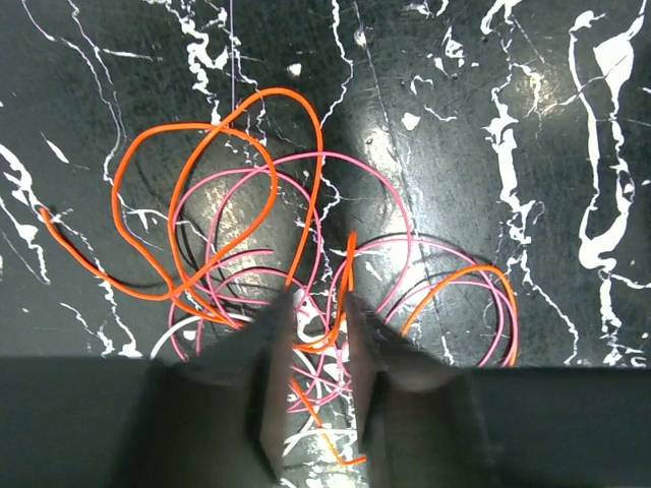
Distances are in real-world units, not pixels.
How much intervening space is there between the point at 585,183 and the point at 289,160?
12.3cm

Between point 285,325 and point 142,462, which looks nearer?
point 142,462

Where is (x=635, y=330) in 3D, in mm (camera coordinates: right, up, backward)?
(145, -39, -185)

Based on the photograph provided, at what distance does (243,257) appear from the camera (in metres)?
0.174

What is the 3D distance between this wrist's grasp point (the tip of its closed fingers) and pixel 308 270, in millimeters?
28

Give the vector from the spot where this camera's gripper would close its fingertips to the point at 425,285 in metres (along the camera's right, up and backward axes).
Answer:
(0.046, 0.003, -0.028)

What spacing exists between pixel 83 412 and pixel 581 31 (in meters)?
0.188

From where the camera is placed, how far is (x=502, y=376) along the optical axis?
3.3 centimetres

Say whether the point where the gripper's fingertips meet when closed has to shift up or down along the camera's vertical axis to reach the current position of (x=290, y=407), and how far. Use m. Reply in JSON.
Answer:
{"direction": "down", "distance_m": 0.061}

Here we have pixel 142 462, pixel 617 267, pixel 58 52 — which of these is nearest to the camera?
pixel 142 462

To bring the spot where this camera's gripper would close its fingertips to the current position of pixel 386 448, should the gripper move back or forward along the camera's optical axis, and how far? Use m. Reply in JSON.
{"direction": "back", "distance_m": 0.089}

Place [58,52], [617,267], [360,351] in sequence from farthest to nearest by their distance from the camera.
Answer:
[617,267], [58,52], [360,351]

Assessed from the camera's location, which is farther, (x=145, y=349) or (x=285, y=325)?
(x=145, y=349)

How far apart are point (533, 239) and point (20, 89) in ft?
0.714

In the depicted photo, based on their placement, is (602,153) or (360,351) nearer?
(360,351)

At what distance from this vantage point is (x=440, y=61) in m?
0.150

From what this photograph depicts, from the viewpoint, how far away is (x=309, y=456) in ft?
0.682

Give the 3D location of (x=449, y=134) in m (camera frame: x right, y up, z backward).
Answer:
(0.049, 0.045, -0.158)

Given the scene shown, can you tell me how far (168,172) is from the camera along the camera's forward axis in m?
0.162

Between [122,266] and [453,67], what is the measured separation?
6.34 inches

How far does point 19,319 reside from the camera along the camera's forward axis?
0.183 m

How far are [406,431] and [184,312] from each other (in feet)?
0.494

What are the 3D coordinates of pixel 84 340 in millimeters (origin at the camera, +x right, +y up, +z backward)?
(-115, -44, -187)

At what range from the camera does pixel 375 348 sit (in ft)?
0.288

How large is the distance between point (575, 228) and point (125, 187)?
19.2cm

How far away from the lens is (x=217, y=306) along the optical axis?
18.1cm

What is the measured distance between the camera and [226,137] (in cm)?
15.8
